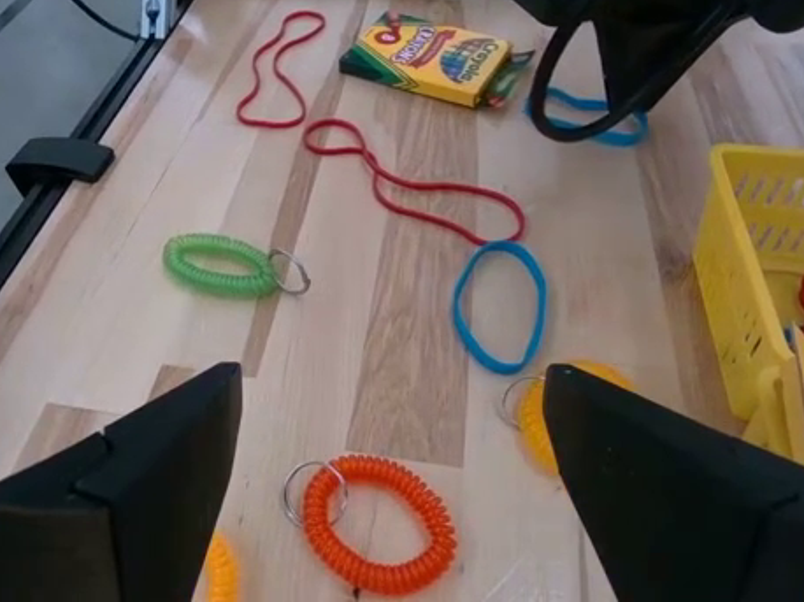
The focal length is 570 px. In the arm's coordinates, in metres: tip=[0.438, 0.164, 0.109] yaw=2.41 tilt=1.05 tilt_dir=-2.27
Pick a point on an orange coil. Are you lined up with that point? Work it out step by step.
Orange coil: at (360, 567)
Going straight down, the gripper lands at: (388, 557)
Gap right in the picture ~ -0.010 m
Gap up in the picture ~ -0.005 m
Picture right, in the arm's axes = (cos(yaw), sin(yaw)) = (cos(2.41), sin(2.41)) = (-0.744, 0.668)
Picture up, in the arm's axes = (-sin(yaw), cos(yaw)) = (-0.668, -0.744)
Move = gap right * picture right + gap up * picture up = -0.010 * (-0.744, 0.668) + (-0.005) * (-0.668, -0.744) = (0.011, -0.003) m
New position = tip + move = (0.438, 0.164) + (0.011, -0.003) = (0.449, 0.161) m
Length of the move = sqrt(0.011**2 + (-0.003)**2) = 0.011 m
Lined up (within 0.02 m)? 0.011 < 0.02, so yes
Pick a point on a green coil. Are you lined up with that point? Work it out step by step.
Green coil: at (227, 285)
Going straight down, the gripper lands at: (388, 557)
Gap right in the picture ~ -0.071 m
Gap up in the picture ~ 0.120 m
Picture right, in the arm's axes = (cos(yaw), sin(yaw)) = (cos(2.41), sin(2.41)) = (-0.744, 0.668)
Picture up, in the arm's axes = (-sin(yaw), cos(yaw)) = (-0.668, -0.744)
Move = gap right * picture right + gap up * picture up = -0.071 * (-0.744, 0.668) + 0.120 * (-0.668, -0.744) = (-0.027, -0.137) m
New position = tip + move = (0.438, 0.164) + (-0.027, -0.137) = (0.411, 0.027) m
Length of the move = sqrt((-0.027)**2 + (-0.137)**2) = 0.140 m
Lined up (within 0.02 m)? 0.140 >= 0.02, so no
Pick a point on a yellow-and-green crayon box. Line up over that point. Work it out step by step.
Yellow-and-green crayon box: at (450, 64)
Going straight down, the gripper lands at: (388, 557)
Gap right in the picture ~ 0.054 m
Gap up in the picture ~ 0.287 m
Picture right, in the arm's axes = (cos(yaw), sin(yaw)) = (cos(2.41), sin(2.41)) = (-0.744, 0.668)
Picture up, in the arm's axes = (-sin(yaw), cos(yaw)) = (-0.668, -0.744)
Move = gap right * picture right + gap up * picture up = 0.054 * (-0.744, 0.668) + 0.287 * (-0.668, -0.744) = (-0.232, -0.177) m
New position = tip + move = (0.438, 0.164) + (-0.232, -0.177) = (0.206, -0.013) m
Length of the move = sqrt((-0.232)**2 + (-0.177)**2) = 0.292 m
Lined up to begin with (within 0.02 m)? 0.292 >= 0.02, so no
